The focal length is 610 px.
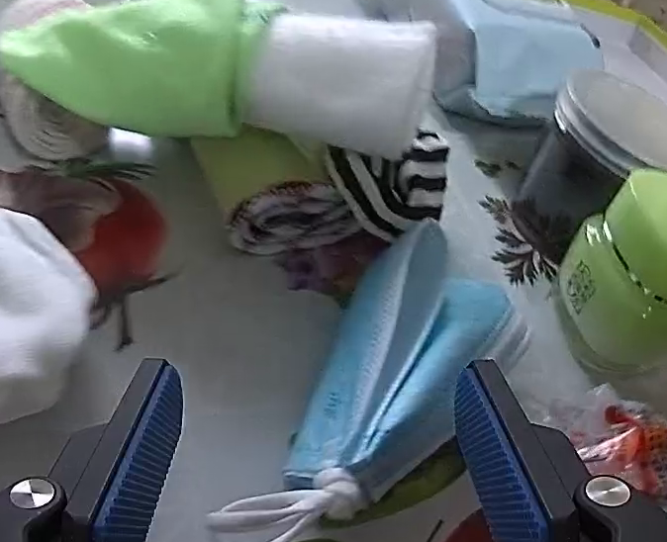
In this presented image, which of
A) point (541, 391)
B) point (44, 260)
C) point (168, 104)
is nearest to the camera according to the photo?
point (44, 260)

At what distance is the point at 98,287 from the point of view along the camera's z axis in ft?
0.594

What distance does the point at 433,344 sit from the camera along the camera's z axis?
164 millimetres

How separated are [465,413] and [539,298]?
4.92 inches

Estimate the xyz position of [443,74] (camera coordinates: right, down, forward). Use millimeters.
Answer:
(56, -97, 288)

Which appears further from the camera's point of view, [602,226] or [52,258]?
[602,226]

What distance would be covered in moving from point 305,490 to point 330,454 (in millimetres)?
15

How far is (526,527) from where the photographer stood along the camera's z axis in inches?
3.19

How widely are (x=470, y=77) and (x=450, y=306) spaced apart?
136 mm

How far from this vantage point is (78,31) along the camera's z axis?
180mm

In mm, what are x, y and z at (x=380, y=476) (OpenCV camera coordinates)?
(12, 51, 145)

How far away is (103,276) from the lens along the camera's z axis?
0.184 metres

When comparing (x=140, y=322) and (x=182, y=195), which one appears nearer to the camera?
(x=140, y=322)

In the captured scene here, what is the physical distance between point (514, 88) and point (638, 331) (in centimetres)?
13.4

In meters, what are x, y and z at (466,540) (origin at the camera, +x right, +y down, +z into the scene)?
(0.037, 0.075, 0.155)

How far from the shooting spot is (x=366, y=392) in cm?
14.9

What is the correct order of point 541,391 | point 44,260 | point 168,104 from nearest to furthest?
1. point 44,260
2. point 168,104
3. point 541,391

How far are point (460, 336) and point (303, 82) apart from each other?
8.8 cm

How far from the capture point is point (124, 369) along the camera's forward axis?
166mm

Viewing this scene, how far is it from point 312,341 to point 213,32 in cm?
10.2

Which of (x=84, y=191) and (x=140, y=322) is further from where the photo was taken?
(x=84, y=191)

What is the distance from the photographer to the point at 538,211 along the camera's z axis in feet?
0.840

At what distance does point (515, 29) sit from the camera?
0.263 m
